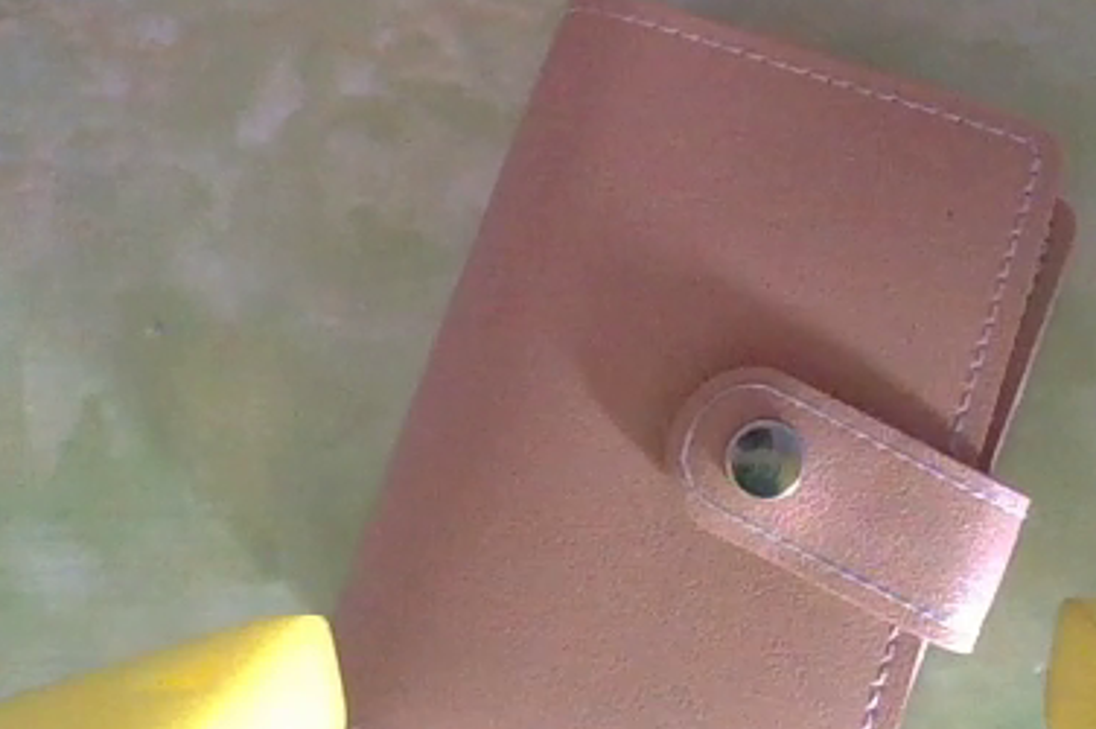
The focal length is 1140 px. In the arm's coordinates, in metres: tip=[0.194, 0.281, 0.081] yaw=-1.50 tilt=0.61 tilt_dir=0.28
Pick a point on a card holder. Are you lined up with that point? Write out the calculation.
Card holder: at (698, 453)
Going straight down, the gripper lands at: (754, 572)
Offset right in the picture ~ -0.007 m
Offset up in the picture ~ 0.016 m
Picture right, in the arm's axes = (cos(yaw), sin(yaw)) = (cos(-1.50), sin(-1.50)) = (0.071, -0.997)
Picture up, in the arm's axes = (-sin(yaw), cos(yaw)) = (0.997, 0.071)
Move = offset right * picture right + offset up * picture up = -0.007 * (0.071, -0.997) + 0.016 * (0.997, 0.071) = (0.015, 0.008) m
Goal = tip + move = (0.194, 0.281) + (0.015, 0.008) = (0.209, 0.289) m
Length of the move = sqrt(0.015**2 + 0.008**2) = 0.017 m
Lined up (within 0.02 m)? 0.017 < 0.02, so yes
